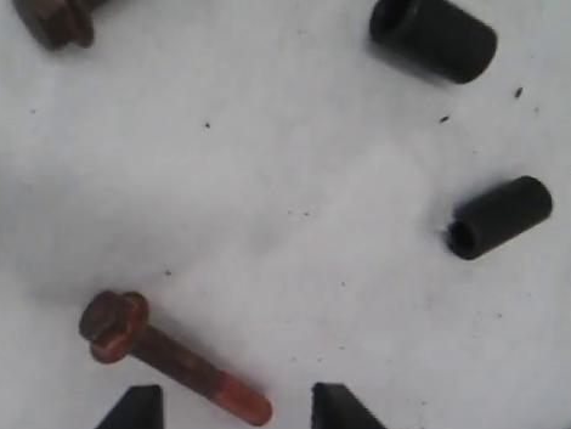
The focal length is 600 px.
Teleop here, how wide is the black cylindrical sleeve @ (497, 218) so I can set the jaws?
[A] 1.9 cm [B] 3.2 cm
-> A
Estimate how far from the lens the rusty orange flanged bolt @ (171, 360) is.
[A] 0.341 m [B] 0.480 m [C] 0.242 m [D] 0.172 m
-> D
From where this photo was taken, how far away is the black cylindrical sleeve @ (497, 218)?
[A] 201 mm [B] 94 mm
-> A
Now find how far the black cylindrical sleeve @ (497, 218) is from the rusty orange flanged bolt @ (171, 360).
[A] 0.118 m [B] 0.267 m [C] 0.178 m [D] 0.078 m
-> A
